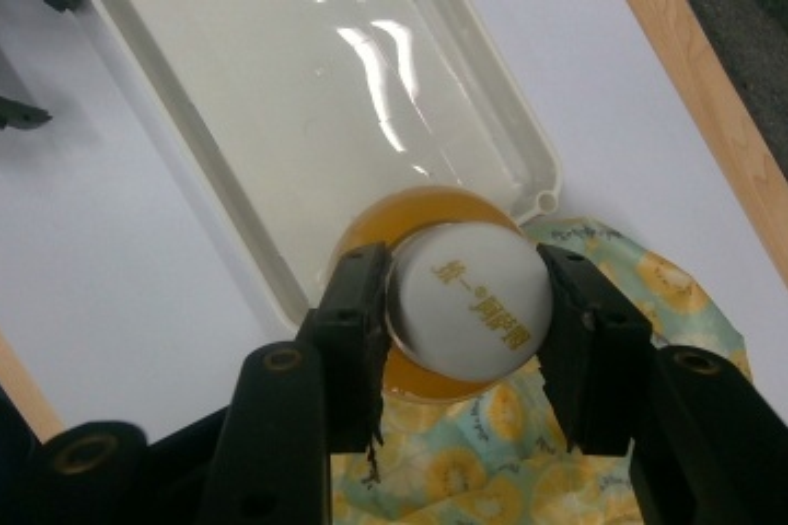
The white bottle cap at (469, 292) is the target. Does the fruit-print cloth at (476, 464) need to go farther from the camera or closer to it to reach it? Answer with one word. closer
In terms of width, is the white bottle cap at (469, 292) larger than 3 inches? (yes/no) No.
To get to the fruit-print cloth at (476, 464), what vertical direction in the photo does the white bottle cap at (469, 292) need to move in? down
